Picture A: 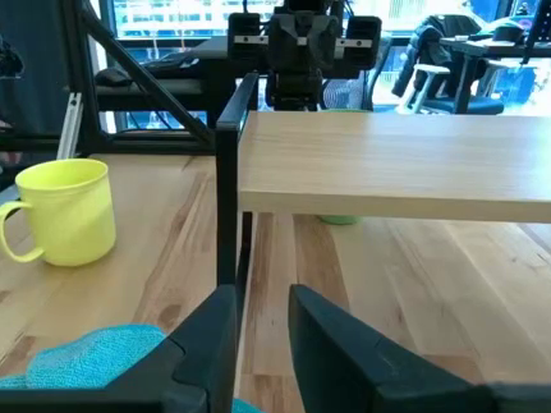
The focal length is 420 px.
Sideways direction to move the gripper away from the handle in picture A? right
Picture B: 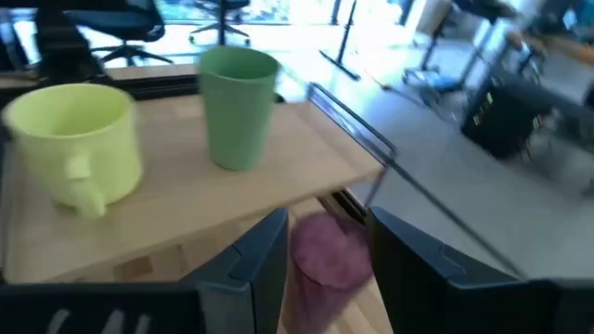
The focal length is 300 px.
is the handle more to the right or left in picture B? left
